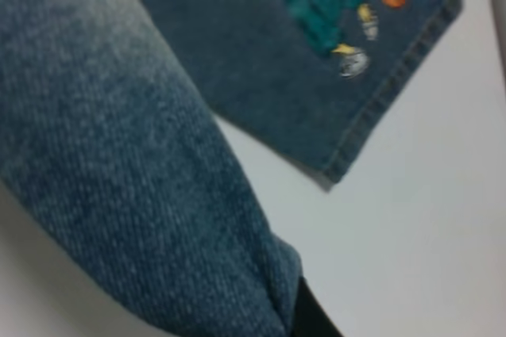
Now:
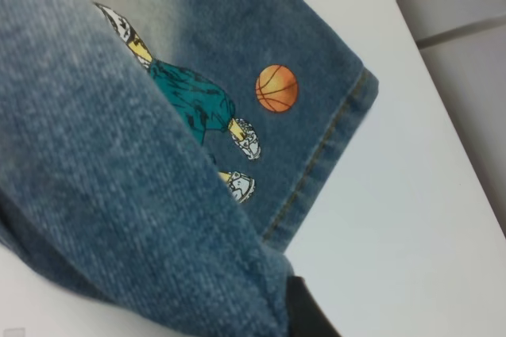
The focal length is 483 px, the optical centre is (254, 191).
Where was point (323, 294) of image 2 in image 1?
[394, 166]
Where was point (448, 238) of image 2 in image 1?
[482, 143]
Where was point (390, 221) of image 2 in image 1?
[448, 119]
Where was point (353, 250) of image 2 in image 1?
[420, 135]
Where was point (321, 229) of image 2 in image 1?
[402, 112]
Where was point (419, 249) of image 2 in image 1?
[462, 147]
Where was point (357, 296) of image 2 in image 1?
[416, 173]
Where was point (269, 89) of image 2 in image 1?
out of view
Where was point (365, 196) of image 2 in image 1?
[435, 94]
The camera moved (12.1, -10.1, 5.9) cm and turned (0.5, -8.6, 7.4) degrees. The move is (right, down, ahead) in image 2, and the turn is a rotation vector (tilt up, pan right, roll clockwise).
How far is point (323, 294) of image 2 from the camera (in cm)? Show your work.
In image 1: (394, 166)
Lens distortion: small
Without the rotation = (394, 166) rotated by (-0.5, 8.6, -7.4) degrees = (472, 145)
Parallax in x = 472 − 323 = 149 px
Pixels from centre = 472 − 254 = 218 px
Depth = (focal length × move right − pixels from centre × move ahead) / parallax = (483 × 12.1 − 218 × 5.9) / 149 = (5844.3 − 1286.2) / 149 = 4558.1 / 149 = 30.6 cm
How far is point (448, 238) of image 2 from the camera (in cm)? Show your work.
In image 1: (482, 143)
Lens distortion: small
Without the rotation = (482, 143) rotated by (-0.5, 8.6, -7.4) degrees = (569, 107)
Parallax in y = 107 − 238 = -131 px
Pixels from centre = 107 − 191 = -84 px
Depth = (focal length × move down − pixels from centre × move ahead) / parallax = (483 × (-10.1) − (-84) × 5.9) / (-131) = (-4878.3 − (-495.6)) / (-131) = -4382.7 / (-131) = 33.5 cm
